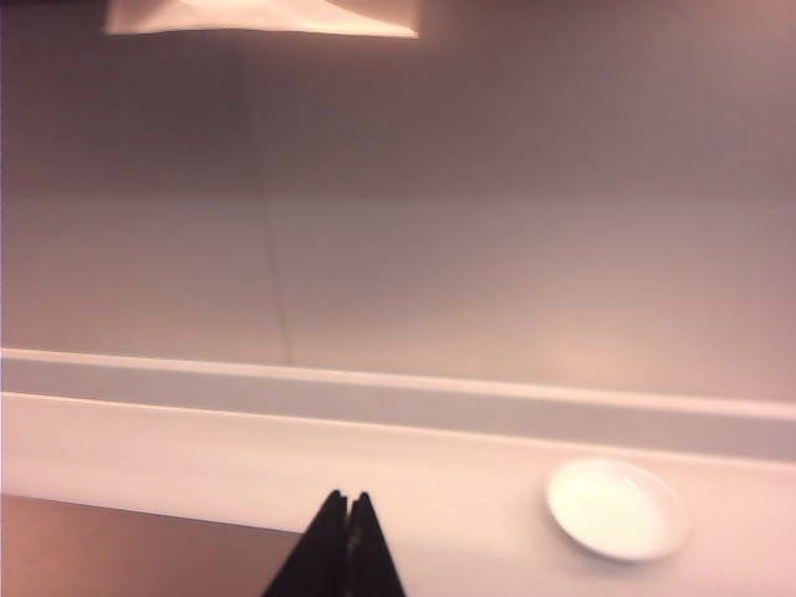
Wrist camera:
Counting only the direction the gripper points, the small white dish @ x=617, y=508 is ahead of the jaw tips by 24.4 cm.
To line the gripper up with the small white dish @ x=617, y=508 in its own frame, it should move 17.6 cm to the right and 30.5 cm down.
